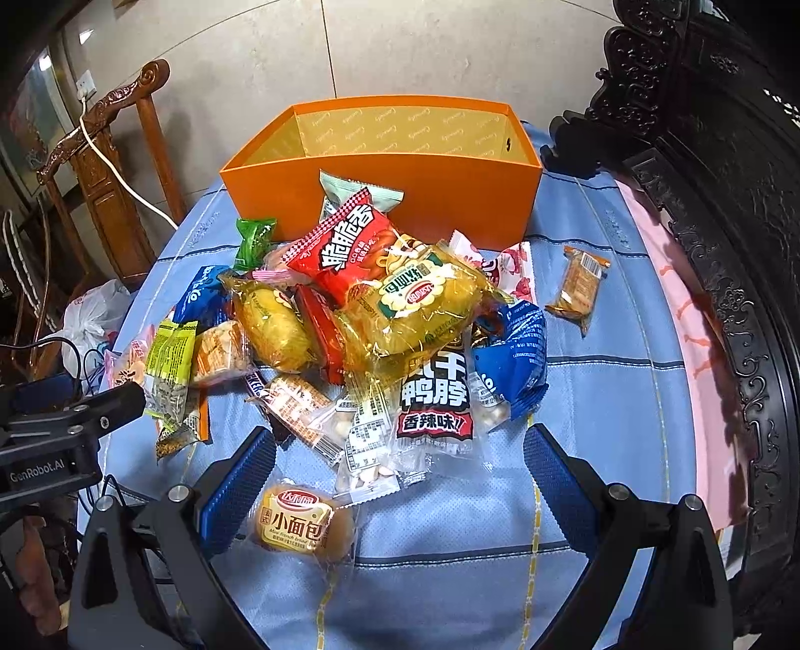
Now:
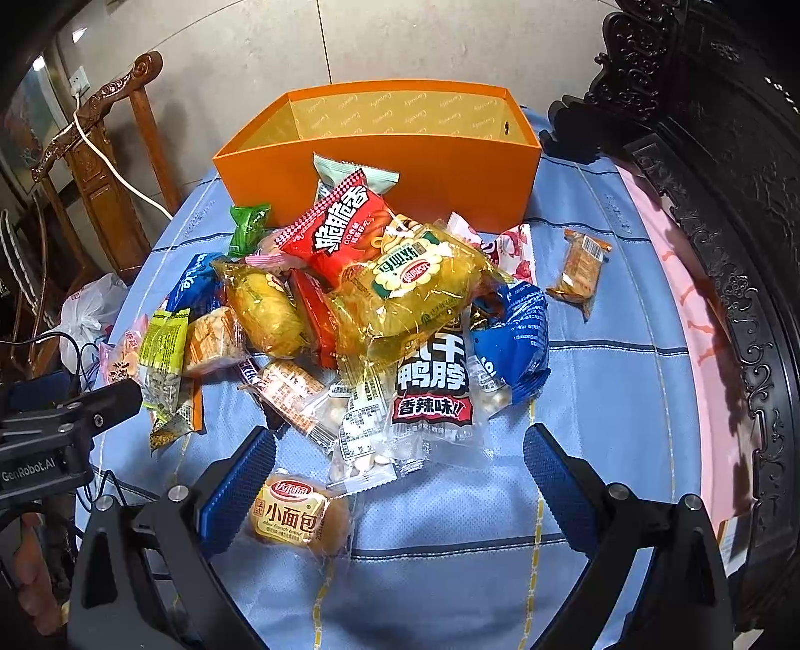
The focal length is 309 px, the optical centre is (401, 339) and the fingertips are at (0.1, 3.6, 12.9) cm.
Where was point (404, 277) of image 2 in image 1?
[409, 297]
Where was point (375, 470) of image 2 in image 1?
[379, 481]
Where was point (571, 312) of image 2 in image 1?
[569, 328]
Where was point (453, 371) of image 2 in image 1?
[455, 388]
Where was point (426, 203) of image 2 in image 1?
[428, 219]
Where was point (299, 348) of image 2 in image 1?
[305, 363]
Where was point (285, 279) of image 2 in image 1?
[291, 294]
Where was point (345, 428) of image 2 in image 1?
[351, 441]
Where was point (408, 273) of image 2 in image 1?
[412, 294]
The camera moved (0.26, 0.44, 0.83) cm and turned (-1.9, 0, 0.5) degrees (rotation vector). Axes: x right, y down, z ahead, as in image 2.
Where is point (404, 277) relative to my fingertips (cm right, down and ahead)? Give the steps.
In image 1: (409, 297)
Lens distortion: small
Without the rotation = (409, 297) rotated by (1.9, 0, -0.5) degrees = (409, 286)
Parallax in y = 286 - 277 = 9 px, too small to triangulate
Depth by eye ≈ 17.0 cm
Right of the camera = (x - centre x) * depth / focal length = (404 - 401) * 17.0 / 309 = 0.2 cm
Down from the camera = (y - centre y) * depth / focal length = (277 - 339) * 17.0 / 309 = -3.4 cm
Offset = (right, down, depth) - fingertips = (0.2, -3.4, 17.0) - (0.1, 3.6, 12.9) = (0.1, -7.0, 4.1) cm
Would closing now pinch that exact spot? no
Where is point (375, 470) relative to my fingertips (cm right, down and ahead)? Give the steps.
In image 1: (379, 481)
Lens distortion: small
Without the rotation = (379, 481) rotated by (1.9, 0, -0.5) degrees = (380, 469)
Parallax in x = 380 - 375 = 5 px, too small to triangulate
Depth by eye ≈ 16.6 cm
Right of the camera ≈ -1.5 cm
Down from the camera ≈ 7.5 cm
Offset = (right, down, depth) - fingertips = (-1.5, 7.5, 16.6) - (0.1, 3.6, 12.9) = (-1.6, 3.9, 3.7) cm
Would closing now pinch that exact spot? no
